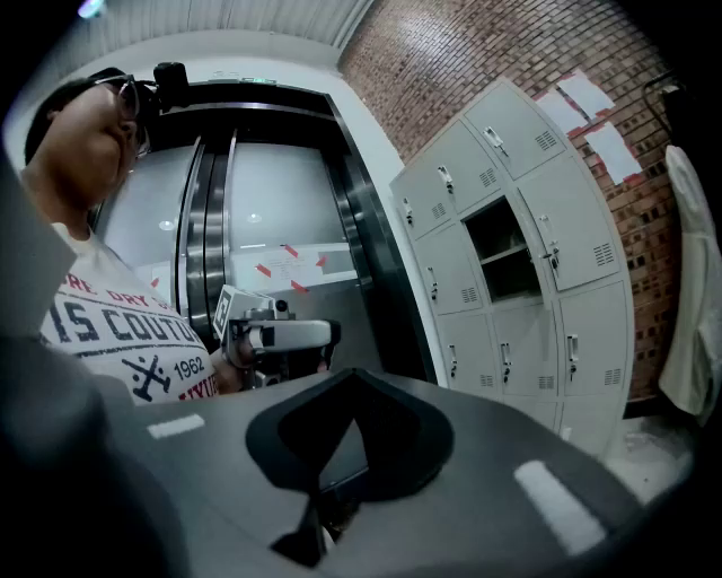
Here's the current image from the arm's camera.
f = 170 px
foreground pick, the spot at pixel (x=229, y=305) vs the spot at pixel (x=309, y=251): the spot at pixel (x=229, y=305)
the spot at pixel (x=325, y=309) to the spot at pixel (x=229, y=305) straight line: 71.0 cm
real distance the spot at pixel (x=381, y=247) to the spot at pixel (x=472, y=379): 88.7 cm
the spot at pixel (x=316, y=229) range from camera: 98.1 cm
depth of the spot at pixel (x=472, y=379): 75.1 cm
